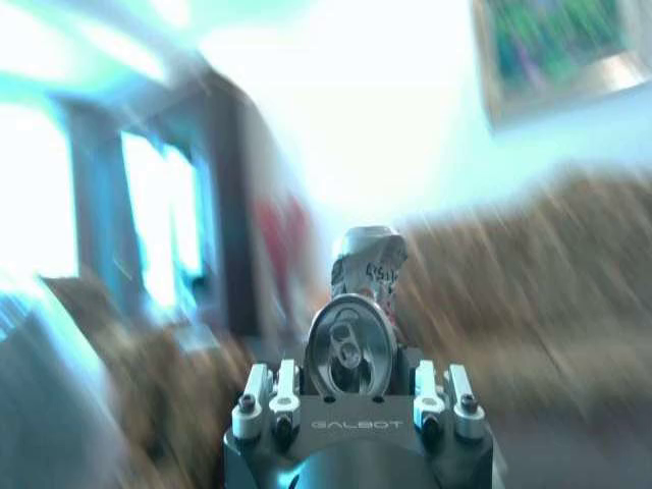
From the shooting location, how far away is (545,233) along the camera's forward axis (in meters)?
1.613

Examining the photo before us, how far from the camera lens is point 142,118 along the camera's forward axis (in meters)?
2.629

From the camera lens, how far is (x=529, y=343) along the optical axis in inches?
58.02

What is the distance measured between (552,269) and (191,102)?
240.7cm

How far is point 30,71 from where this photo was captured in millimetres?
2589

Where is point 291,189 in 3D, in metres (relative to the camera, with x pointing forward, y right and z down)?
(2.528, -0.294, -0.336)

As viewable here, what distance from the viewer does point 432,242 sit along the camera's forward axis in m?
1.811

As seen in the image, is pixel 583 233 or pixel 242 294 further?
pixel 242 294

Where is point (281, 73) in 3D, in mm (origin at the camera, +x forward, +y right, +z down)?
(2591, -382, -1026)

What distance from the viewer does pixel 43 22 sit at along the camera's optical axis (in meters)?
2.426

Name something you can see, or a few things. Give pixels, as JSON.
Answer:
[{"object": "crushed silver can", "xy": [359, 307]}]

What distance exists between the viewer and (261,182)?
265.2 cm

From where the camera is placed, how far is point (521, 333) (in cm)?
155.0

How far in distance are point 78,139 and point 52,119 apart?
0.807ft

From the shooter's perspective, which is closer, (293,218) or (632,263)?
(632,263)

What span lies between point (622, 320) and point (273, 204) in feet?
6.524

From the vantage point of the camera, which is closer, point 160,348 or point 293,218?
point 160,348

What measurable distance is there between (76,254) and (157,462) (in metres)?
2.615
